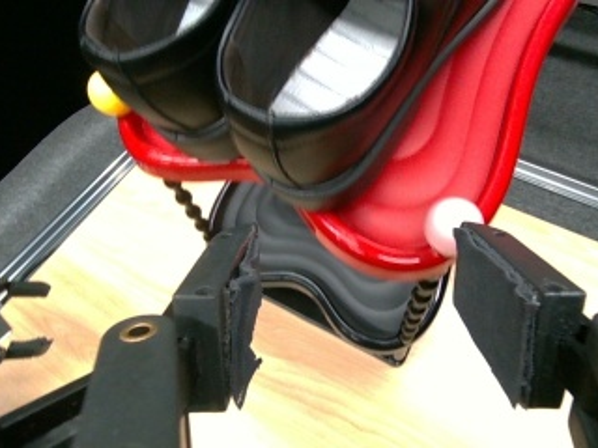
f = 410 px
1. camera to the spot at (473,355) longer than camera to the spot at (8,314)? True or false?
false
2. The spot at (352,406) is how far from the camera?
Roughly 48.1 centimetres.
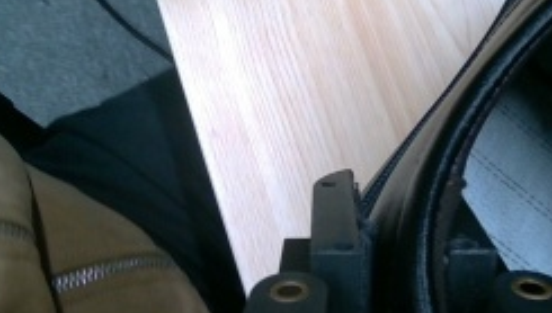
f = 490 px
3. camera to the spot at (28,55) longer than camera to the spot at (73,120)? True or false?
true
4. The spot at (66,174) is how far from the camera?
Roughly 32.3 centimetres.
